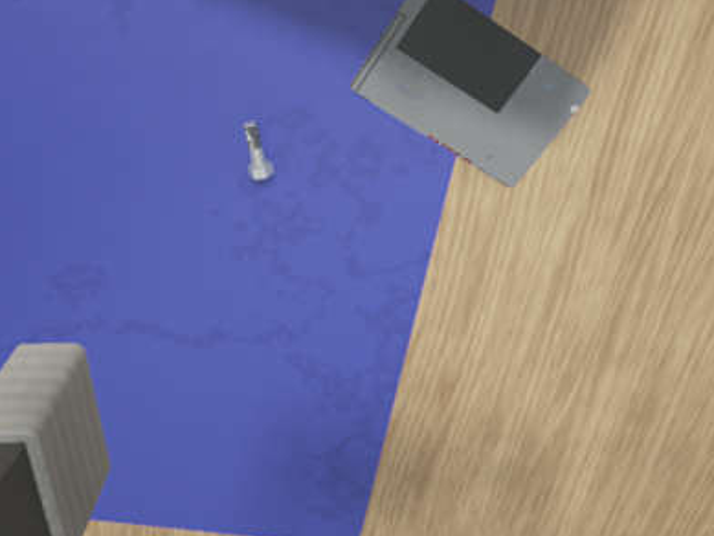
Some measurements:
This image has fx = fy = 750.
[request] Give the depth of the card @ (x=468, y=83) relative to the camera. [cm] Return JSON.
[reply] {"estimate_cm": 30.4}
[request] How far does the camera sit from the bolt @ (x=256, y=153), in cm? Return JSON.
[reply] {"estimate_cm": 31.3}
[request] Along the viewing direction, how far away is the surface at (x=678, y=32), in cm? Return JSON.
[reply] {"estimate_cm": 29.5}
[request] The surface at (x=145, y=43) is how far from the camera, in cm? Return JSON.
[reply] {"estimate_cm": 29.6}
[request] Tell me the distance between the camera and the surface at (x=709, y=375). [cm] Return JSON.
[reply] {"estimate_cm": 38.8}
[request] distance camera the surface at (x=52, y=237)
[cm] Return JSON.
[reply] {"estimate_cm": 34.2}
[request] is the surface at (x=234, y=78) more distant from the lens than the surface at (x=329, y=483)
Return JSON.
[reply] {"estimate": false}
